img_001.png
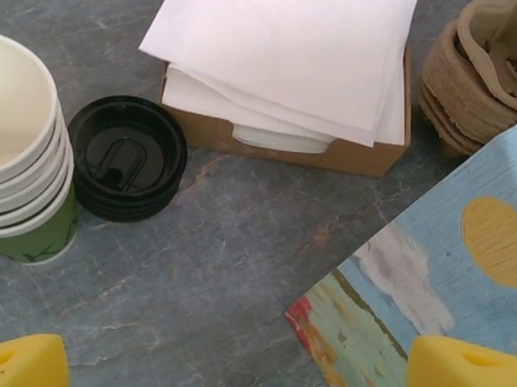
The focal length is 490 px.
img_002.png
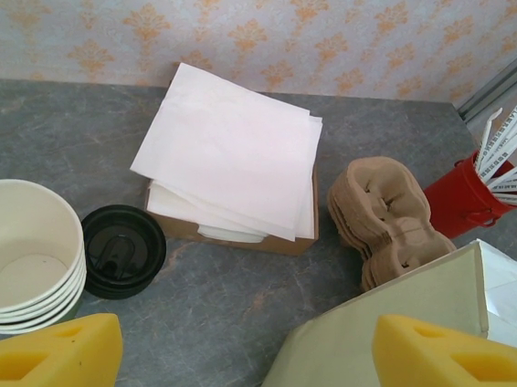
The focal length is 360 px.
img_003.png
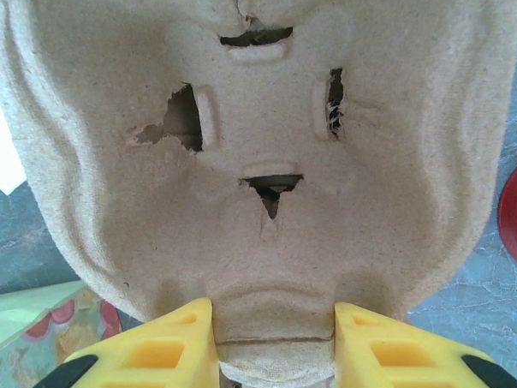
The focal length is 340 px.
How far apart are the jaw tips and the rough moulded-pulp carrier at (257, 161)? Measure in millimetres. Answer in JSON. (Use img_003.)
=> {"result_mm": 51}
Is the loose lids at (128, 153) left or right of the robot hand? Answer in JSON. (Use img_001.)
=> {"result": "left"}
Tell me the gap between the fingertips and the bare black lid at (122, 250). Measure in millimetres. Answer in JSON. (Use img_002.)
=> {"result_mm": 303}
